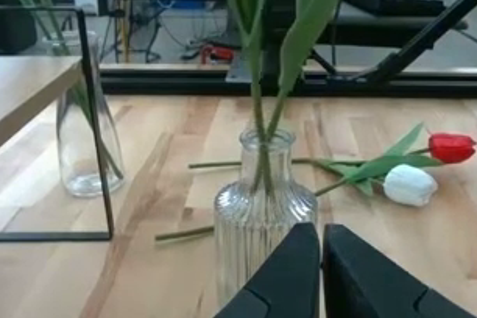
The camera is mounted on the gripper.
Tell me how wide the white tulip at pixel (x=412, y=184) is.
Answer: The white tulip at pixel (x=412, y=184) measures 4.1 cm across.
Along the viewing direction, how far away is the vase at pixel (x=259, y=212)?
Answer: The camera is separated from the vase at pixel (x=259, y=212) by 26.0 cm.
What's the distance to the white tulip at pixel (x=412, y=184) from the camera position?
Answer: The distance from the camera to the white tulip at pixel (x=412, y=184) is 43.3 cm.
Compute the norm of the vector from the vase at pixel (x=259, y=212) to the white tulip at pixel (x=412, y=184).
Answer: The actual distance between the vase at pixel (x=259, y=212) and the white tulip at pixel (x=412, y=184) is close to 21.4 cm.
